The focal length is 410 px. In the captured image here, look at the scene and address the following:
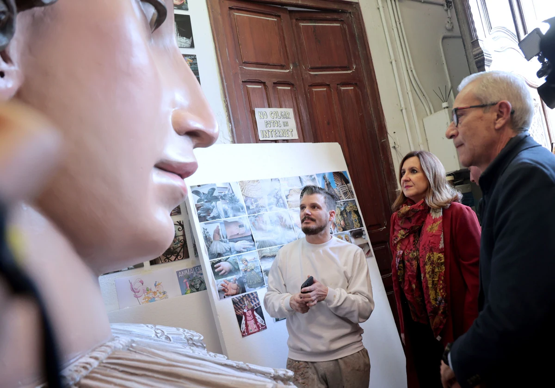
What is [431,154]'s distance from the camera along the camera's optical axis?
7.07ft

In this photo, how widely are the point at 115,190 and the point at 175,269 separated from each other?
193 centimetres

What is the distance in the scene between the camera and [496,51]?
3230 millimetres

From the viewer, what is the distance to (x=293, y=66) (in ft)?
10.2

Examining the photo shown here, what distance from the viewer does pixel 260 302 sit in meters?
2.14

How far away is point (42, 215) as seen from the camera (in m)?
0.34

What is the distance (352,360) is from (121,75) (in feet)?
5.57

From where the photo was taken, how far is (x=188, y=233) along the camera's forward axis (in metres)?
2.30

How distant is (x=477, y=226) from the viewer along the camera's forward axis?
1.77 m

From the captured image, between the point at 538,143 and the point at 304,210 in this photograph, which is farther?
the point at 304,210

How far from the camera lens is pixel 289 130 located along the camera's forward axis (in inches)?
115

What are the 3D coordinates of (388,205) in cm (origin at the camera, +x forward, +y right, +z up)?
(324, 89, -9)

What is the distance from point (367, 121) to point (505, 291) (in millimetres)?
2492

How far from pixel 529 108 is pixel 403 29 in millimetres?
2578

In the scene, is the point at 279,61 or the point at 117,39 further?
the point at 279,61

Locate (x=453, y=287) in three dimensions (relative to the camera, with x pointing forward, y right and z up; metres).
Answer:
(1.70, 0.74, -0.39)

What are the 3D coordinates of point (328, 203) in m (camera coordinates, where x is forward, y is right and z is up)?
(2.12, 0.26, -0.05)

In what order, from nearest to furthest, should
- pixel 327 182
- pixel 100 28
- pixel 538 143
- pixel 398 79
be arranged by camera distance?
1. pixel 100 28
2. pixel 538 143
3. pixel 327 182
4. pixel 398 79

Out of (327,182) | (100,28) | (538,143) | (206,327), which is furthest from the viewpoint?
(327,182)

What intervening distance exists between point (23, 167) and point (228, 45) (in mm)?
2675

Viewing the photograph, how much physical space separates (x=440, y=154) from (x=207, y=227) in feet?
7.11

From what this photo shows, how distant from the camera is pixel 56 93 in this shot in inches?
13.5

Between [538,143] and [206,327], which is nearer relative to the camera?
[538,143]
